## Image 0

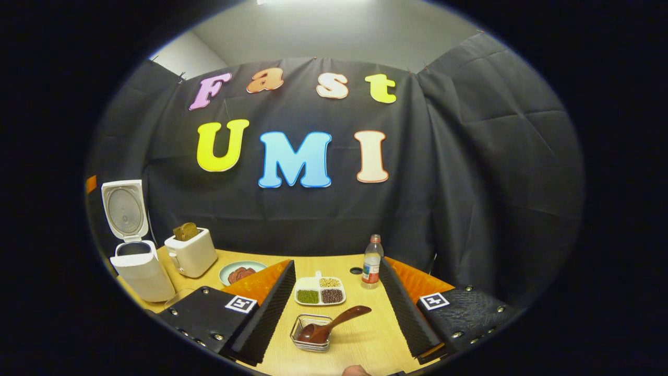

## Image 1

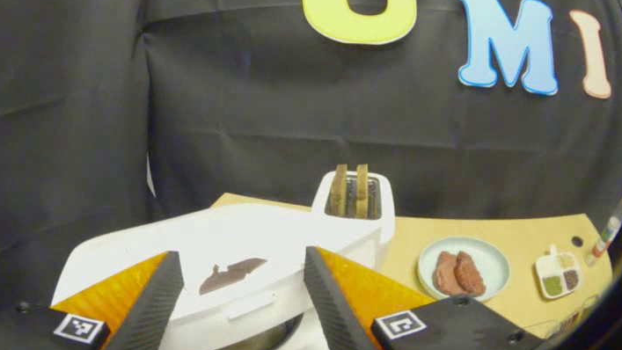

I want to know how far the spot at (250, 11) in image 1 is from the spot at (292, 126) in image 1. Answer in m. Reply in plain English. My estimate is 0.376m.
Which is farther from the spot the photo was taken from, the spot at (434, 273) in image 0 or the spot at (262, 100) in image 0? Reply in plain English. The spot at (262, 100) in image 0 is further away.
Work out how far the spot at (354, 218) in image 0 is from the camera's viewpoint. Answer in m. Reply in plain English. Maybe 0.846m.
